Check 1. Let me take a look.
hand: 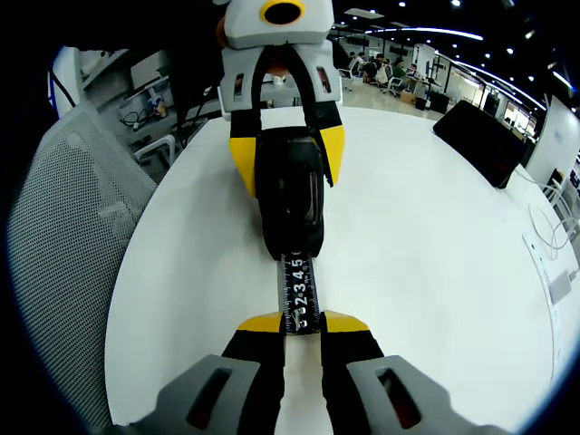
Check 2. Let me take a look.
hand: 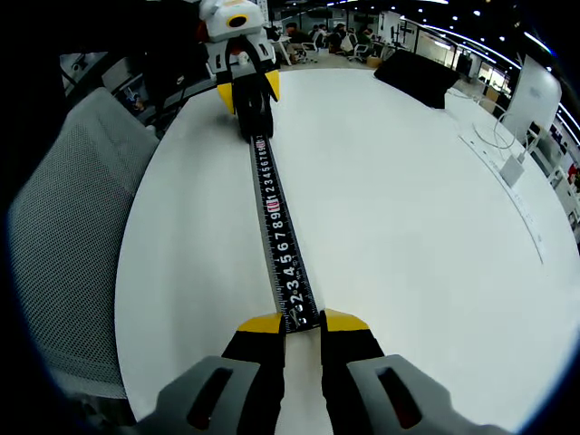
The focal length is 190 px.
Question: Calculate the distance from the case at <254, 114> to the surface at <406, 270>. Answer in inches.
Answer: About 9.0 inches

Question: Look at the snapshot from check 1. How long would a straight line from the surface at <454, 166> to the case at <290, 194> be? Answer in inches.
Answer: About 13.0 inches

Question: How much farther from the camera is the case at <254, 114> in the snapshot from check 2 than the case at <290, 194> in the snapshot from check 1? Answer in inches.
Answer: 3.6 inches

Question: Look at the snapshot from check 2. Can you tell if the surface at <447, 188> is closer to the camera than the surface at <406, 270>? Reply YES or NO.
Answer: NO

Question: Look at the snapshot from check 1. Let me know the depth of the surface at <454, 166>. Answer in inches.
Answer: About 9.9 inches

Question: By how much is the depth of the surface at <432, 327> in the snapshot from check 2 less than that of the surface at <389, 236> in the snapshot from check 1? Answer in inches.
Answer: 2.2 inches

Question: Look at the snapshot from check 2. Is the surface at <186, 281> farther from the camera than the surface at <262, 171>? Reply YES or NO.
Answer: NO

